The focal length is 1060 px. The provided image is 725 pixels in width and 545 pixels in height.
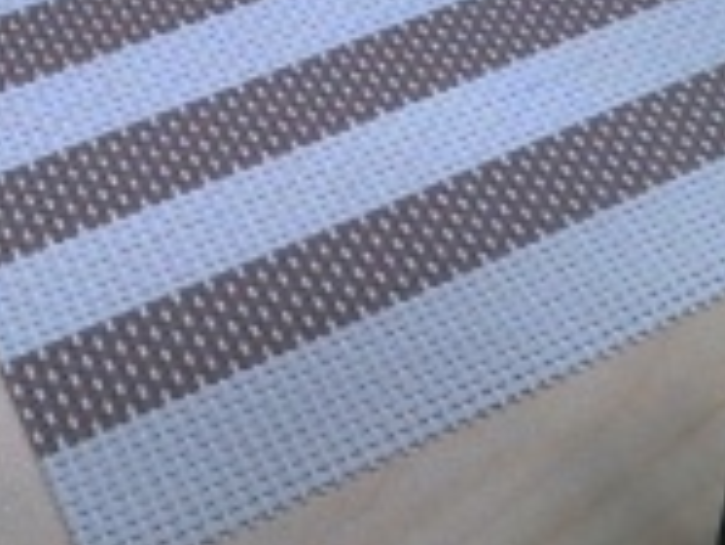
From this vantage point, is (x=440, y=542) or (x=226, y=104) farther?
(x=226, y=104)

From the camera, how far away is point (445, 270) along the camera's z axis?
0.118m

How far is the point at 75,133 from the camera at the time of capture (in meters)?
0.121

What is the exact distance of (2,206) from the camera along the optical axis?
0.375 feet

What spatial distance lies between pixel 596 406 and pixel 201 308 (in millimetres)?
42

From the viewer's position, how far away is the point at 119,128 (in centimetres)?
12.2

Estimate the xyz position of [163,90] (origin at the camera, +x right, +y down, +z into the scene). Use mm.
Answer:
(-24, -22, 126)

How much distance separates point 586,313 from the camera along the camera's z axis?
0.385 ft

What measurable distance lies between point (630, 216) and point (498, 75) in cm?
2.4

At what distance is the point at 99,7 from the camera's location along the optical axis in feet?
0.432

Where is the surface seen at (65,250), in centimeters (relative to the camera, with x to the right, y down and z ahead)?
(-3.2, -0.2, 11.2)

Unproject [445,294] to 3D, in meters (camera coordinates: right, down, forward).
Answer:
(0.008, 0.002, 0.116)

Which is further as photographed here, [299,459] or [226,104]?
[226,104]

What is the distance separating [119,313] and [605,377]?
51 millimetres

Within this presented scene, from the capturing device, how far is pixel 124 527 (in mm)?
97

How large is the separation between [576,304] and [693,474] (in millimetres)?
21

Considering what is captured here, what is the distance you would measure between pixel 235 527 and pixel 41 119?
0.054m

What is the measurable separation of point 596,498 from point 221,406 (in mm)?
38

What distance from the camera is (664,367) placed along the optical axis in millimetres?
116

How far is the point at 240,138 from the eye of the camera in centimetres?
12.3
